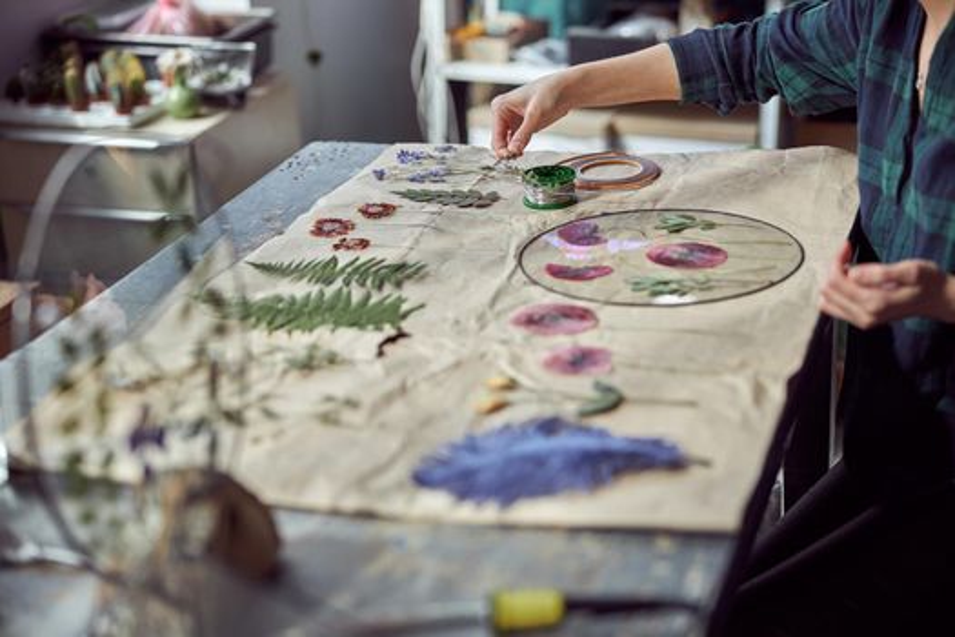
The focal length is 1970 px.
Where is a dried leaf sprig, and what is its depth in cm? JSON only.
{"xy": [315, 310], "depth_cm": 163.6}
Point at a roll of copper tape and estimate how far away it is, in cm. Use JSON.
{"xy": [613, 159], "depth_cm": 193.7}
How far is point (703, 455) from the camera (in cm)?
141.6
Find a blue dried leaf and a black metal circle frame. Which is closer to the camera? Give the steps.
Blue dried leaf: pixel (541, 461), depth ≈ 141.9 cm
Black metal circle frame: pixel (648, 212), depth ≈ 179.8 cm
Comparison: 141.9 < 179.8
Closer to the camera: blue dried leaf
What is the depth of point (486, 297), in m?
1.642
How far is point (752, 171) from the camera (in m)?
1.885
